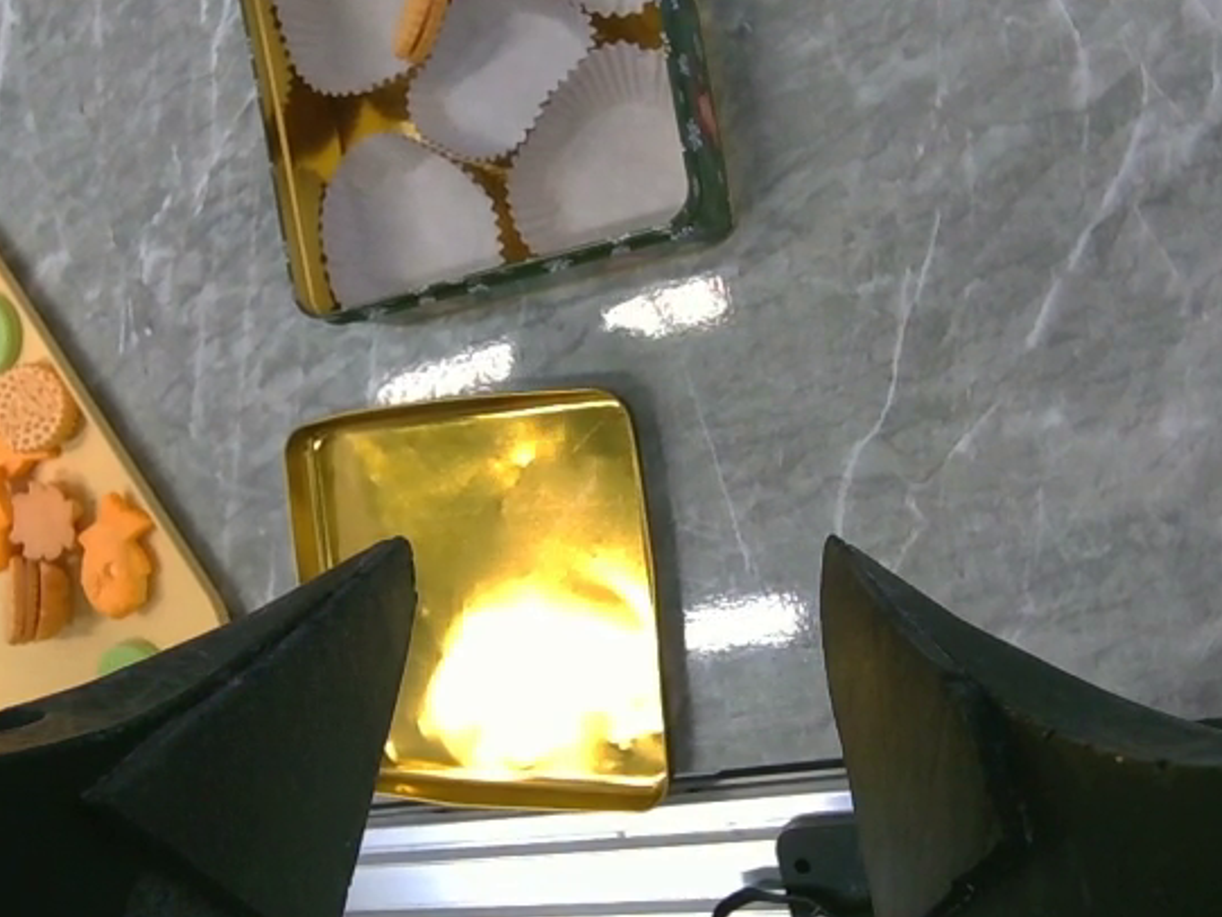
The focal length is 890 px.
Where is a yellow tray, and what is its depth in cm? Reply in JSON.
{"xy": [527, 708], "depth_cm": 39.2}
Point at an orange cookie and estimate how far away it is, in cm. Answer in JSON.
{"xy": [116, 570], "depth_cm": 45.2}
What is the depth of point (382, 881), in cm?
43.2
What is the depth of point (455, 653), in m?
0.402
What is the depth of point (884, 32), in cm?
31.7
